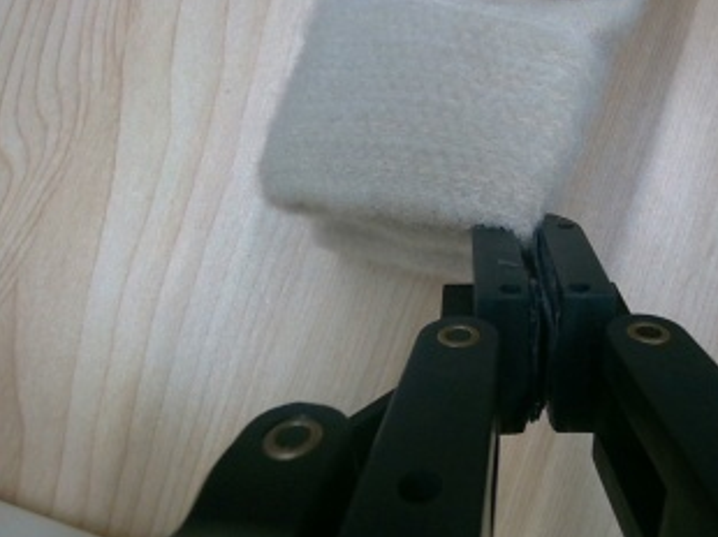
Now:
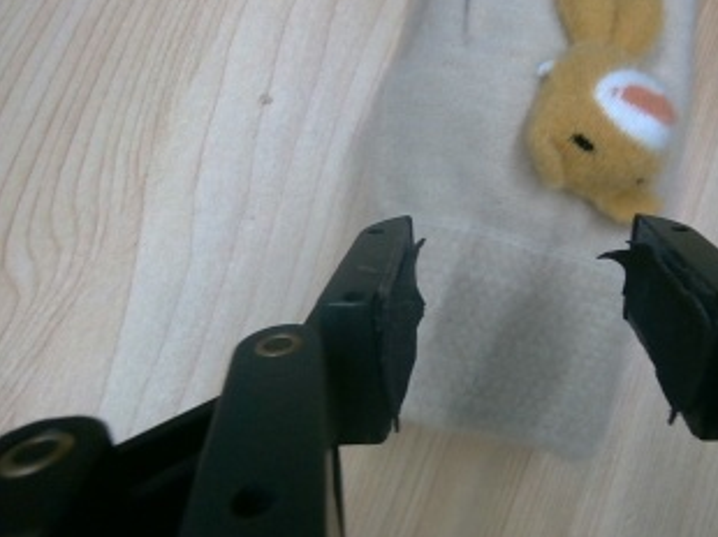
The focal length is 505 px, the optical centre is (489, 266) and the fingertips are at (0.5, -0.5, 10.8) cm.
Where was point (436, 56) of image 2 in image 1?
out of view
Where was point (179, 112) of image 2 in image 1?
out of view
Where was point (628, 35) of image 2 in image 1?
out of view
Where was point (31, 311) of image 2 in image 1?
[24, 185]
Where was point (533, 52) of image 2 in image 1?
out of view
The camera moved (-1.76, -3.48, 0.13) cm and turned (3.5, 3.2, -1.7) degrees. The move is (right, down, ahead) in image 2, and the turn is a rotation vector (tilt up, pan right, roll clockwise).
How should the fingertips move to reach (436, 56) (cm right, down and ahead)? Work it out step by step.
Same point in image 1: out of view, so can't triangulate
Estimated depth ≈ 15.1 cm
Right of the camera = (x - centre x) × depth / focal length = (436 - 489) × 15.1 / 505 = -1.6 cm
Down from the camera = (y - centre y) × depth / focal length = (56 - 266) × 15.1 / 505 = -6.3 cm
Offset = (right, down, depth) - fingertips = (-1.6, -6.3, 15.1) - (0.5, -0.5, 10.8) = (-2.1, -5.8, 4.3) cm
Between the fingers? no
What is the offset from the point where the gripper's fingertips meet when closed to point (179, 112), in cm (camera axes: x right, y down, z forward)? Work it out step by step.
Same point in image 1: out of view, so can't triangulate
Estimated depth ≈ 16.6 cm
Right of the camera = (x - centre x) × depth / focal length = (179 - 489) × 16.6 / 505 = -10.2 cm
Down from the camera = (y - centre y) × depth / focal length = (112 - 266) × 16.6 / 505 = -5.1 cm
Offset = (right, down, depth) - fingertips = (-10.2, -5.1, 16.6) - (0.5, -0.5, 10.8) = (-10.7, -4.6, 5.8) cm
Between the fingers? no
